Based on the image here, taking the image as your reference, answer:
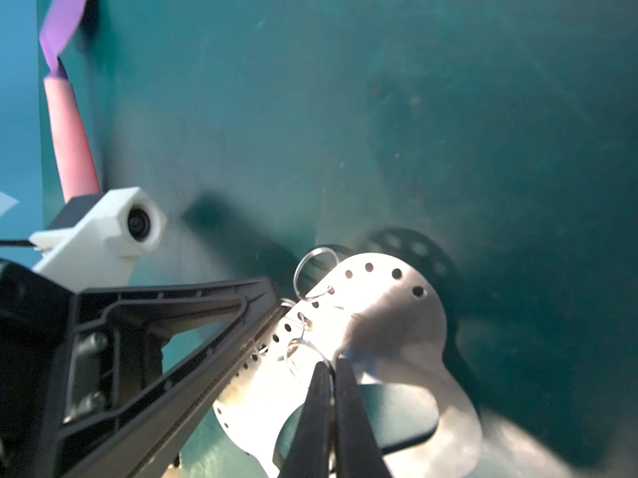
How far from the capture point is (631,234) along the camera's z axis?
6.4 cm

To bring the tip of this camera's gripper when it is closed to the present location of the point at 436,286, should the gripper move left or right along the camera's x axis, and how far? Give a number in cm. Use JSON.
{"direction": "right", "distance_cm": 3.8}

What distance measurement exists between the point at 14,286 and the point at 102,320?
0.98 inches

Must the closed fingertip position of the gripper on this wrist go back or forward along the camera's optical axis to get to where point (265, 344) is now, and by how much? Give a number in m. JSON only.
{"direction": "forward", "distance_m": 0.043}

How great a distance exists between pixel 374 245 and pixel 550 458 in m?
0.08

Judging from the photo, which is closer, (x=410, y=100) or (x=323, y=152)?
(x=410, y=100)

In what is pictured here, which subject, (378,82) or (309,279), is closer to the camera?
(378,82)

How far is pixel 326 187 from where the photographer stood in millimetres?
114

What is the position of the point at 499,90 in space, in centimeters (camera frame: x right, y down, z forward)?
(5.4, -4.1, 7.5)

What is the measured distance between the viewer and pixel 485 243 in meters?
0.08

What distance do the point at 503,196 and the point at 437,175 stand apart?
2.0 centimetres

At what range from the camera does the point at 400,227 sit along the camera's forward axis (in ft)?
0.32

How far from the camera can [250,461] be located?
17.0 centimetres

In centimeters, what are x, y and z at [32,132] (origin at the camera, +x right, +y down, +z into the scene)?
(-38.2, -13.4, 36.5)

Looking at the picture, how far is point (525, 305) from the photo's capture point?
8.0cm

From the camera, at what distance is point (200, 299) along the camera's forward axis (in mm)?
115

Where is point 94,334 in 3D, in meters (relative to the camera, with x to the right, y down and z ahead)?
(-0.078, 0.031, 0.099)

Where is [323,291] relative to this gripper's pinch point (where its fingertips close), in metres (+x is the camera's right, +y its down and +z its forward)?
(-0.001, -0.023, 0.018)

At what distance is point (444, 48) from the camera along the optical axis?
8.1cm

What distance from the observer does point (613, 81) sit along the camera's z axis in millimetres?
61

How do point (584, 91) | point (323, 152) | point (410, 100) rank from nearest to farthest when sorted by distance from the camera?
point (584, 91) → point (410, 100) → point (323, 152)

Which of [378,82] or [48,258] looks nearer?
[378,82]

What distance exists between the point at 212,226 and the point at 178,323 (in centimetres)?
5.9

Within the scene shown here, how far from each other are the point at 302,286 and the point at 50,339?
0.09 metres

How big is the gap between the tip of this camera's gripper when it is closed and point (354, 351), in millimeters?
18

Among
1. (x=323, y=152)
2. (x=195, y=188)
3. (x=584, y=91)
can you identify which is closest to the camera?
(x=584, y=91)

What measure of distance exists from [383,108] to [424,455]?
0.395ft
